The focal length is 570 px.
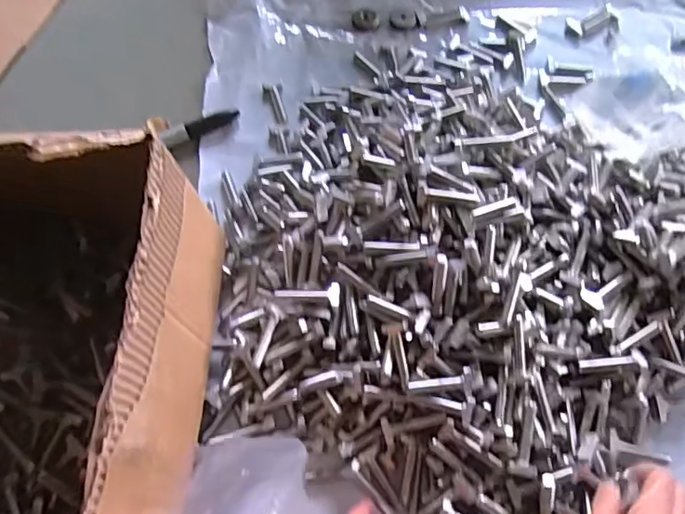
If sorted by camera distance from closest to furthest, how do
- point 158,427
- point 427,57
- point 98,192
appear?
1. point 158,427
2. point 98,192
3. point 427,57

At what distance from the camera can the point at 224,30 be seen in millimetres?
654

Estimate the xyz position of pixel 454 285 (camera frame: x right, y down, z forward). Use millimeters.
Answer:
(92, 23, 456)

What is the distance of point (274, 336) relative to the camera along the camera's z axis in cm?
47.8

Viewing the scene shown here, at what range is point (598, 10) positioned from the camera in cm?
64.5

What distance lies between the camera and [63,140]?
0.991 ft

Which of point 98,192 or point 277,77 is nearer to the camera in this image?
point 98,192

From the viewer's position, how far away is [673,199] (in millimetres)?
497

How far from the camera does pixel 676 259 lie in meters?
0.449

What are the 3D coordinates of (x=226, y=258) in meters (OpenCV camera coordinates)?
(-0.105, 0.001, 0.535)

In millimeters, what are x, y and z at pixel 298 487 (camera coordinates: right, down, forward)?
(-33, 183, 465)

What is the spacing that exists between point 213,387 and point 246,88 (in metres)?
0.323

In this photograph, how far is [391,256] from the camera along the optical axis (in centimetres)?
46.4

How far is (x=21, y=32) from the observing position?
67.1 centimetres

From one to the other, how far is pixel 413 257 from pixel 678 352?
245 millimetres

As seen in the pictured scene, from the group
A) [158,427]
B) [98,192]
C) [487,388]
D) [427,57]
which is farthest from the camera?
[427,57]

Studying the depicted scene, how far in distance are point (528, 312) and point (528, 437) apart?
0.100 meters

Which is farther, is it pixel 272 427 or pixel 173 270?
pixel 272 427

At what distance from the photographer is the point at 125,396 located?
340mm

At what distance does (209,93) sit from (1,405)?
0.362 m

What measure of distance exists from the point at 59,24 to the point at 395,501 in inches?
24.89

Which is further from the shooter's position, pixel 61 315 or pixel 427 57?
pixel 427 57

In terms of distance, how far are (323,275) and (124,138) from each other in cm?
19.7
